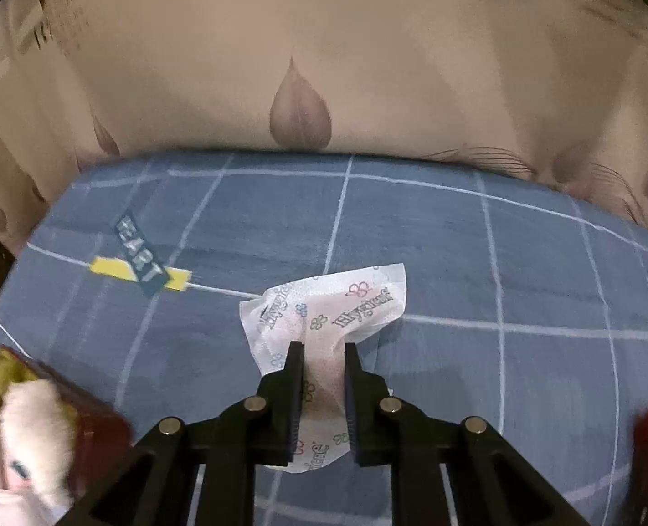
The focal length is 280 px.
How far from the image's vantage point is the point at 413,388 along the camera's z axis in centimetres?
13.6

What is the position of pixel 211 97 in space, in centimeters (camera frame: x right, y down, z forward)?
(-9.7, -14.4, 19.8)

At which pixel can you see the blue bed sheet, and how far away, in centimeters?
(440,257), 18.1 centimeters

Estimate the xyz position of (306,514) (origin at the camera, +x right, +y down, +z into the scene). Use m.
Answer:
(-0.008, 0.128, 0.099)

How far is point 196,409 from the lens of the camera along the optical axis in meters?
0.14

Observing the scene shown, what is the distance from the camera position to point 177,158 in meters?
0.27

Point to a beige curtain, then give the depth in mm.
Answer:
[326,52], 161 mm

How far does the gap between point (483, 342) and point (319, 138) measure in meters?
0.20

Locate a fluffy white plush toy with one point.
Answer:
(21, 434)

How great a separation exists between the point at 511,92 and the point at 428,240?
148 millimetres

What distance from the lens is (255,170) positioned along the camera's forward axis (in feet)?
0.80

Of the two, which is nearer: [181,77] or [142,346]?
[142,346]

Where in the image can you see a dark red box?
(99, 421)

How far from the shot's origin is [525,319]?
0.492 ft

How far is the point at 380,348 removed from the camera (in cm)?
15.1

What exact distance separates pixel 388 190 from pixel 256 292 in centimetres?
13.0

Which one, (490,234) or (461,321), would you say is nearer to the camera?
(461,321)

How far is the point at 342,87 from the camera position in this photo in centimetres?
18.4

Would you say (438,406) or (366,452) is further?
(438,406)

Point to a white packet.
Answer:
(326, 311)

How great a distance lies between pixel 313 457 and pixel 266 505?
0.04 m

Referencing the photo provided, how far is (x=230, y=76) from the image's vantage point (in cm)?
18.0
